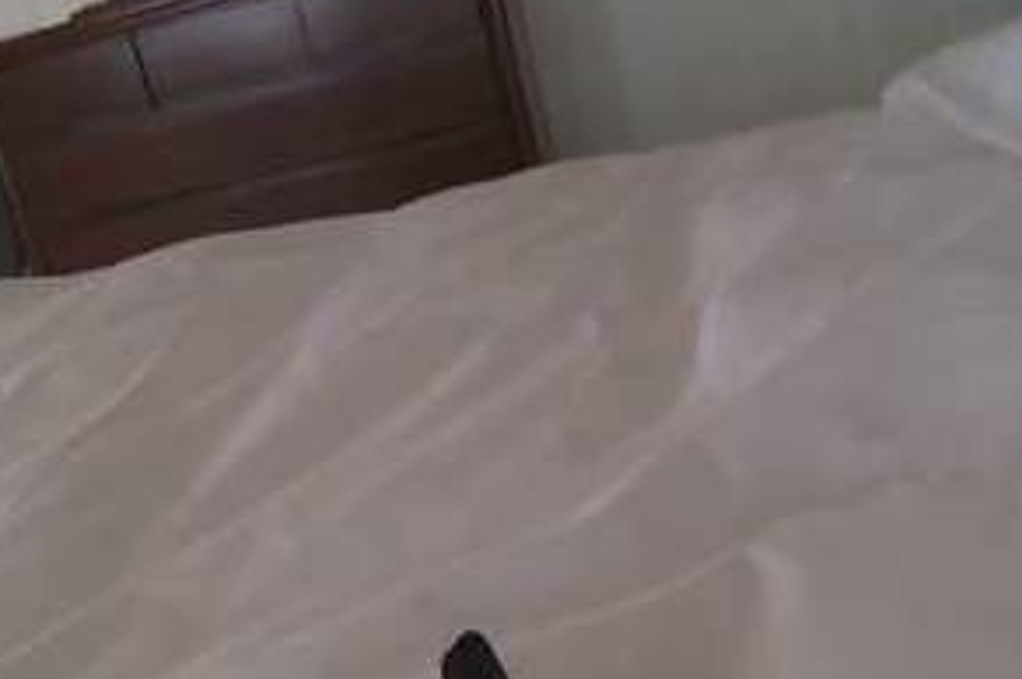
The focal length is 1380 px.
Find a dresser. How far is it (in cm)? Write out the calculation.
Position in the image: (330, 78)
Endpoints: (3, 174), (508, 31)
Span in pixels = √((508 - 3)² + (174 - 31)²) = 525 px
Actual span ≈ 112.2 cm
Depth = focal length · actual span / span in pixels = 1380 · 112.2 / 525 = 294.9 cm
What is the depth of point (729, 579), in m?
0.490
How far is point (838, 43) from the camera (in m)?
3.121
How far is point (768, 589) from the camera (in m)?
0.477
